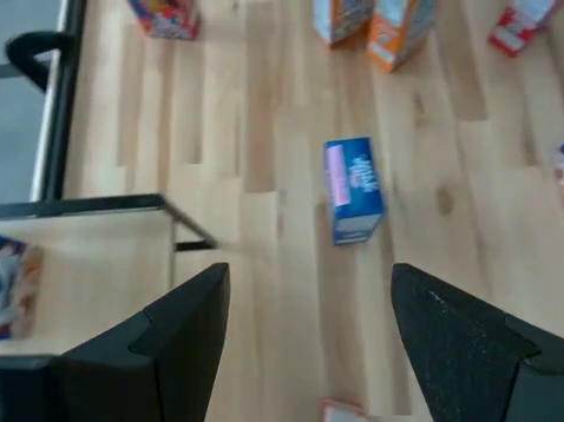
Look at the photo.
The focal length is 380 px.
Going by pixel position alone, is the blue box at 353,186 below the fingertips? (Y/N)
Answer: N
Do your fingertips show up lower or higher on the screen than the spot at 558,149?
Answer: lower
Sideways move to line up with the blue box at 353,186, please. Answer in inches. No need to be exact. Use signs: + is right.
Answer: 2
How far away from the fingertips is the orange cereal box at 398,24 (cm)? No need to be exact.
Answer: 40
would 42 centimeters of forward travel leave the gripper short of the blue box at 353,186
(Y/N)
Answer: N
